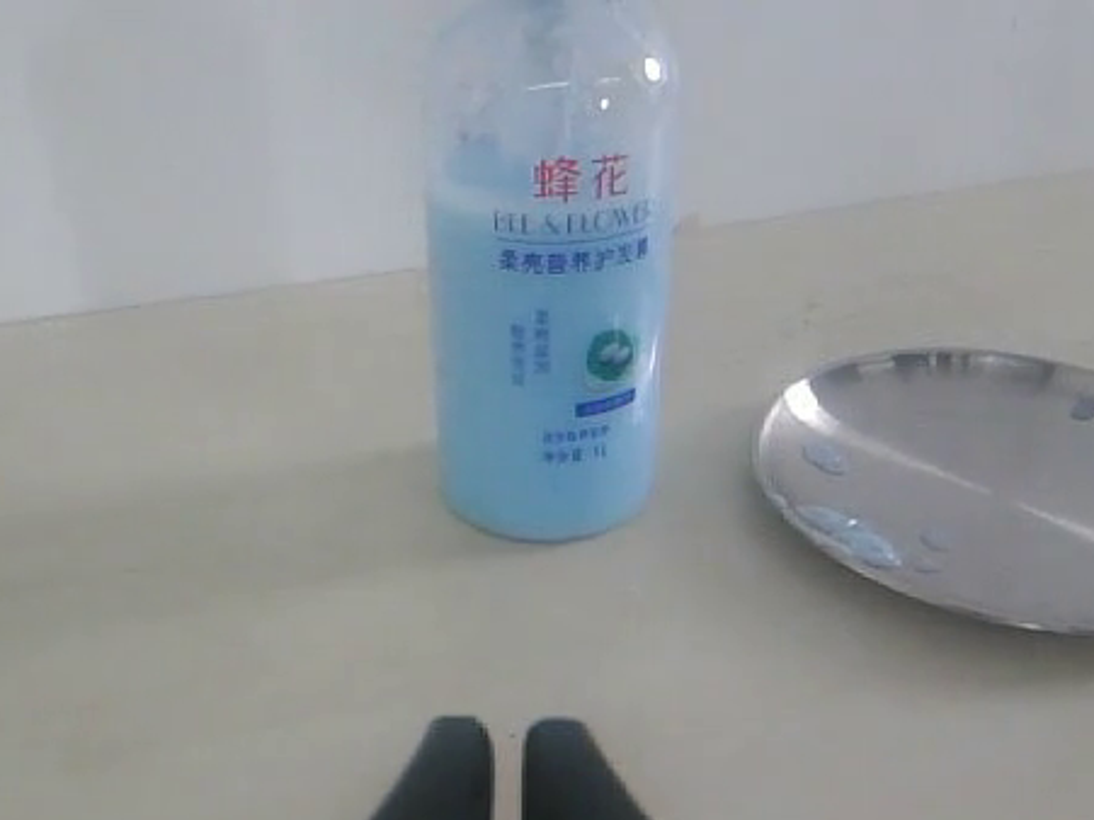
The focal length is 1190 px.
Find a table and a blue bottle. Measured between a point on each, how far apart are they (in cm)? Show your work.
Table: at (47, 631), depth ≈ 41.9 cm
Blue bottle: at (554, 292), depth ≈ 39.8 cm
Offset across the image ≈ 21.0 cm
Depth offset = 41.9 - 39.8 = 2.1 cm
Total distance = √(offset across the image² + depth offset²) = √(21.0² + 2.1²) = 21.1 cm
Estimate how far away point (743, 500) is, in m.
0.483
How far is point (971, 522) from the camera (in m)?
0.468
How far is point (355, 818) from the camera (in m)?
0.347
